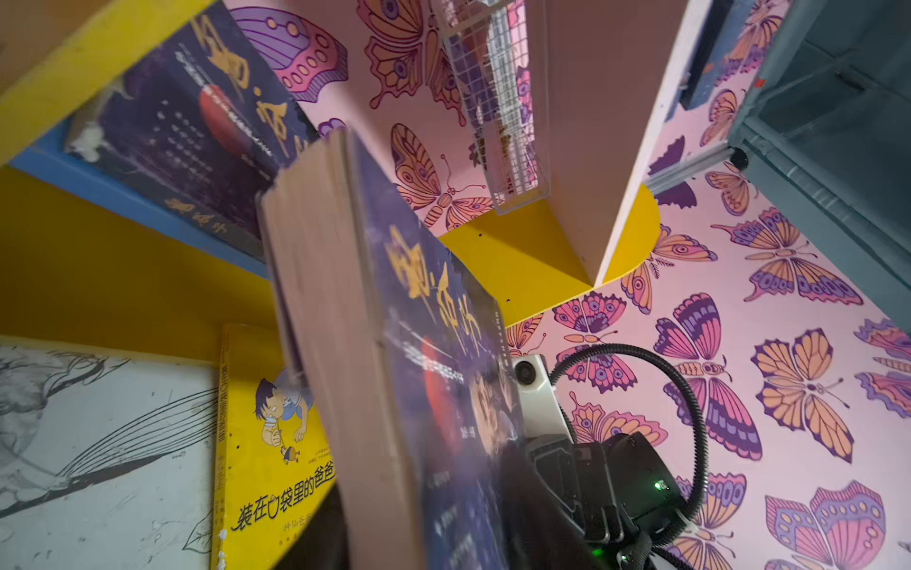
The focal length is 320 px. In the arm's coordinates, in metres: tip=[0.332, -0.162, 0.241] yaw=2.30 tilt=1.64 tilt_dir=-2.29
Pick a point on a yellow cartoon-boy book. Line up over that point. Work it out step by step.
Yellow cartoon-boy book: at (273, 460)
Where the gripper would land: below the picture
Offset right in the picture ≈ 0.079 m
Offset up in the picture ≈ 0.160 m
Picture right, in the arm's axes = (cos(yaw), sin(yaw)) = (cos(2.30), sin(2.30)) = (-0.666, 0.746)
Picture up, in the arm's axes = (-sin(yaw), cos(yaw)) = (-0.746, -0.666)
Move = offset right × picture right + offset up × picture up = 0.079 × (-0.666, 0.746) + 0.160 × (-0.746, -0.666) = (-0.172, -0.048) m
Goal = tip + move = (0.332, -0.162) + (-0.172, -0.048) = (0.160, -0.210) m
Distance to move = √((-0.172)² + (-0.048)²) = 0.179 m
Lined up already (within 0.02 m)? 0.179 ≥ 0.02, so no
